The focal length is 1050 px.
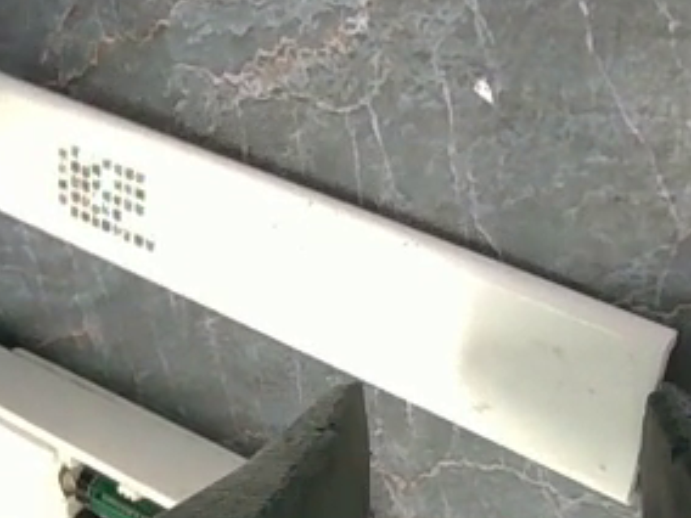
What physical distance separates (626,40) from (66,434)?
13.2 centimetres

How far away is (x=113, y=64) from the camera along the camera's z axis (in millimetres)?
210

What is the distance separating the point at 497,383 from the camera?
16.0 cm

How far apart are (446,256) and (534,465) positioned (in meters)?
0.036

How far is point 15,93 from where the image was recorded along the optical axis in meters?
0.220

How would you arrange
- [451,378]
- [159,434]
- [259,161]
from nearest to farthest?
[451,378], [259,161], [159,434]

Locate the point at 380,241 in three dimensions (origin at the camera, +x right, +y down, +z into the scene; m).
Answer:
(0.006, -0.003, 0.170)

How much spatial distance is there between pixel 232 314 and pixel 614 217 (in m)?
0.078

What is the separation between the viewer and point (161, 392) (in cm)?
22.2

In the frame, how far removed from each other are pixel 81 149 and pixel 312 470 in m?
0.119

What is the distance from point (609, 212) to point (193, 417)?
0.105 m

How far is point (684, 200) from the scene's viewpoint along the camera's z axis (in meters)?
0.139

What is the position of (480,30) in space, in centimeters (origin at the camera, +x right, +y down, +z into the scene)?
(2.0, -3.4, 15.5)

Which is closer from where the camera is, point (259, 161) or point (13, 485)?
point (259, 161)

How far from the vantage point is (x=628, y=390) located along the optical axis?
14.6 cm

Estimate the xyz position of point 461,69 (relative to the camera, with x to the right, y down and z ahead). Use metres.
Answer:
(0.018, -0.028, 0.158)

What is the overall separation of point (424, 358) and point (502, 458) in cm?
2.1

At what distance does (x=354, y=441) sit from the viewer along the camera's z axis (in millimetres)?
133

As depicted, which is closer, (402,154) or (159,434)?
(402,154)

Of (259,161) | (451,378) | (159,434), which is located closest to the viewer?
(451,378)

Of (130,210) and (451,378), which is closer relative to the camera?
(451,378)

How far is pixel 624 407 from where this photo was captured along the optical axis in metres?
0.147

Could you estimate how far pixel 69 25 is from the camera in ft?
0.708
